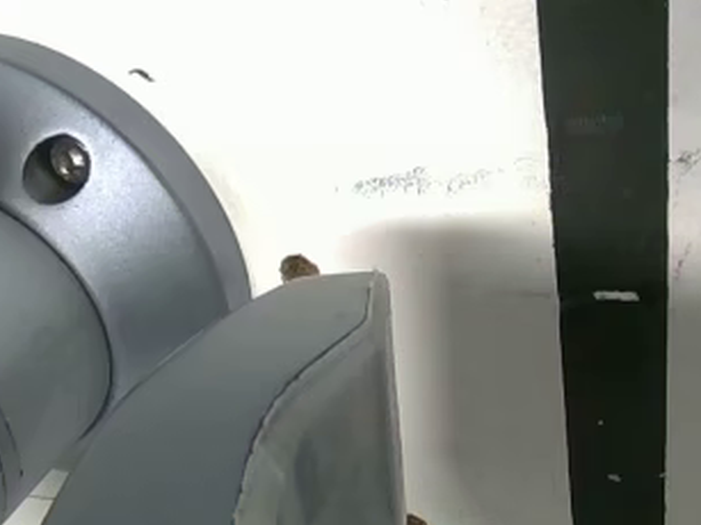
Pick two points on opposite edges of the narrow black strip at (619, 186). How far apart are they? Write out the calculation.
Actual size ≈ 2.0 cm
Edges: (551, 189), (667, 185)
Size in pixels = √((667 − 551)² + (189 − 185)²) = 116 px
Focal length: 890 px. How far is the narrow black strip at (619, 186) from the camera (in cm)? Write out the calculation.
Distance = focal length × actual size / size in pixels = 890 × 2.0 / 116 = 15.3 cm
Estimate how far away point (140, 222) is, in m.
0.17
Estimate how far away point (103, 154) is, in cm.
16.8
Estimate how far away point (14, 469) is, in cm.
16.4
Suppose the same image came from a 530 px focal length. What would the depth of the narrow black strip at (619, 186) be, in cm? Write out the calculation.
Distance = focal length × actual size / size in pixels = 530 × 2.0 / 116 = 9.1 cm
